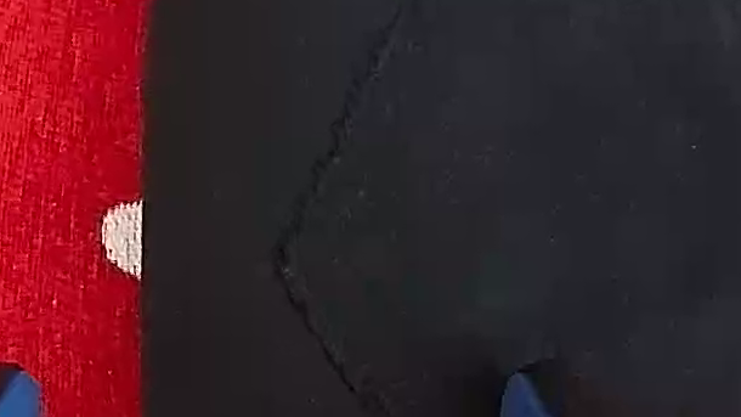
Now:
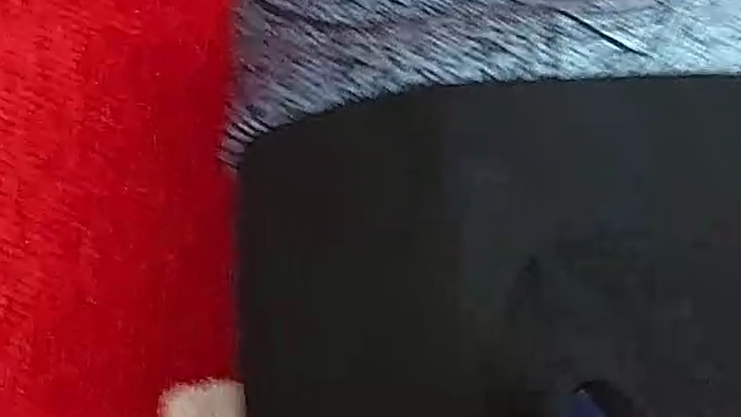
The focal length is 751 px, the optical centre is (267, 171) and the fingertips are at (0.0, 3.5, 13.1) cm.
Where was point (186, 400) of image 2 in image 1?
[113, 215]
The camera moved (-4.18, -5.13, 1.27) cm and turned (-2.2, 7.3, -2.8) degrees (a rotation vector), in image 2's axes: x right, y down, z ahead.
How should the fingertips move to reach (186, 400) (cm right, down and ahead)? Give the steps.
In image 1: (113, 215)
Lens distortion: small
Corrected for the turn = (113, 215) rotated by (2.2, -7.3, 2.8) degrees = (9, 177)
Shift in y = 177 - 400 = -223 px
Pixels from centre = 177 - 171 = 6 px
Depth = (focal length × move down - pixels from centre × move ahead) / shift = (751 × (-5.13) - 6 × 1.27) / (-223) = (-3852.63 - 7.62) / (-223) = -3860.25 / (-223) = 17.3 cm
Right of the camera ≈ -1.9 cm
Down from the camera ≈ 5.5 cm
Offset = (right, down, depth) - fingertips = (-1.9, 5.5, 17.3) - (0.0, 3.5, 13.1) = (-1.9, 2.0, 4.2) cm
Between the fingers? no
